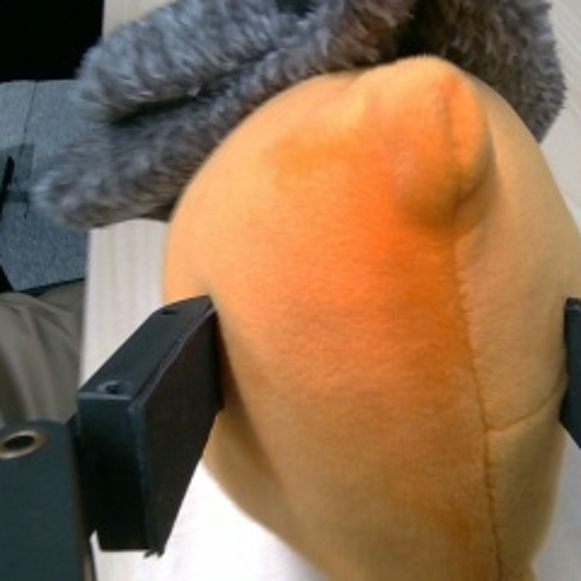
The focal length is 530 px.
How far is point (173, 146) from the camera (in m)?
0.13
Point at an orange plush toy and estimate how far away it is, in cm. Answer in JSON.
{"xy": [376, 245], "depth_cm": 7.8}
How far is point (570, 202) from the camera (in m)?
0.25
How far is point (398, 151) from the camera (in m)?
0.07
